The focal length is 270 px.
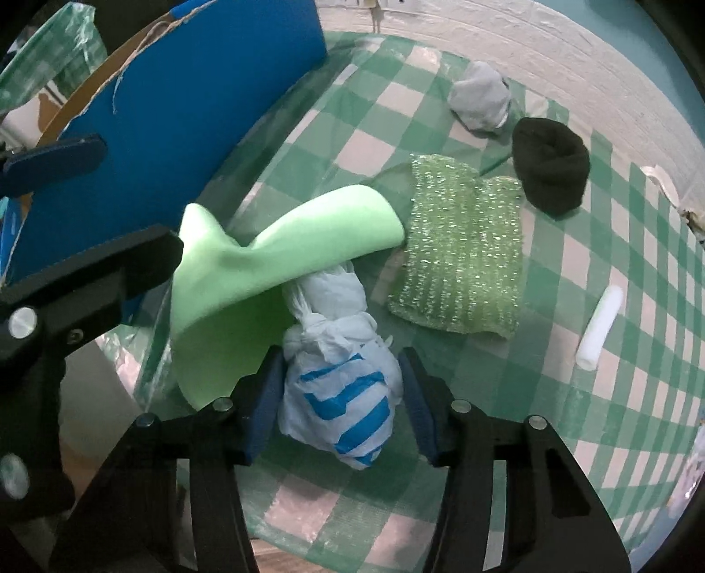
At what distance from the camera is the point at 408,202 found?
154mm

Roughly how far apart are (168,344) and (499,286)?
0.191 metres

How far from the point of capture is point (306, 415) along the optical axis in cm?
9.2

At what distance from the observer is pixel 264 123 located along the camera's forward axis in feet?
0.576

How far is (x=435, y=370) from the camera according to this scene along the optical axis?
0.134 metres

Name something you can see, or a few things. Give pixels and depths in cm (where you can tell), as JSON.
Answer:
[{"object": "small white cylinder", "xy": [601, 326]}, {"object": "sparkly green knitted cloth", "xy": [463, 260], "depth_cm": 13.7}, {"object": "green-and-white checked tablecloth", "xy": [586, 423]}, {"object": "rolled black sock", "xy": [550, 172], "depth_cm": 12.0}, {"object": "balled grey sock", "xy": [480, 102], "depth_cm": 13.5}]

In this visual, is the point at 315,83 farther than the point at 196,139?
Yes

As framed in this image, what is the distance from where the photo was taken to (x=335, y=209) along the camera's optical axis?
5.05 inches

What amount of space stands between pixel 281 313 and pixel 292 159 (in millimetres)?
94

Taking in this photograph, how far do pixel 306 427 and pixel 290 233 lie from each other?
80mm

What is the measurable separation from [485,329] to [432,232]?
60mm

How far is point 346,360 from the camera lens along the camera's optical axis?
0.095 meters

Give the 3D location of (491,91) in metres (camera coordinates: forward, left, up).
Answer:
(0.127, -0.101, 0.131)

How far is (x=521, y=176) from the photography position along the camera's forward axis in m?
0.149

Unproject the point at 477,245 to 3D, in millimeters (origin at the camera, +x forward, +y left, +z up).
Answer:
(138, -76, 23)

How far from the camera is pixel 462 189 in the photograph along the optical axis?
0.144 m

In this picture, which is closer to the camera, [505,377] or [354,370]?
[354,370]

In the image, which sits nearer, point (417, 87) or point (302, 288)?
point (302, 288)
